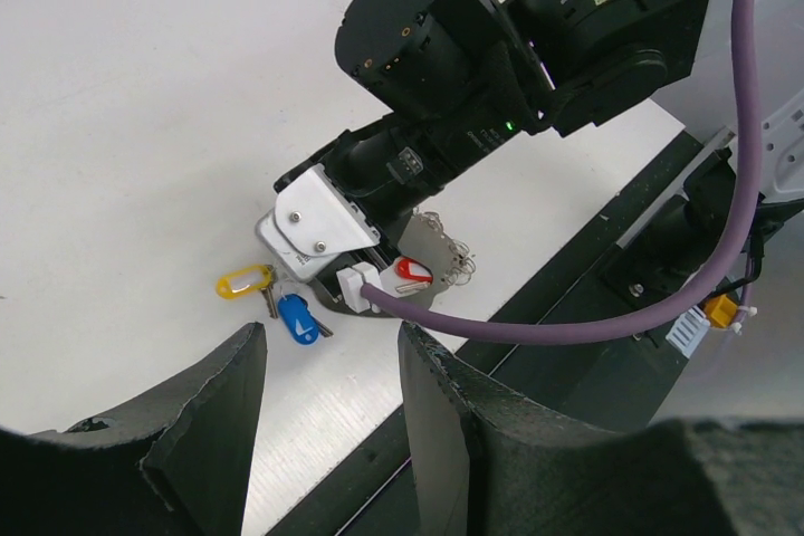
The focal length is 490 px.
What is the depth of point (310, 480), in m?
0.36
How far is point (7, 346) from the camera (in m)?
0.37
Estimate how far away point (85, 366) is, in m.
0.37
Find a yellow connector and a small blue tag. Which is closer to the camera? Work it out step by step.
Yellow connector: at (719, 306), depth ~ 51.4 cm
Small blue tag: at (293, 306), depth ~ 42.2 cm
Depths: 42.2 < 51.4
Answer: small blue tag
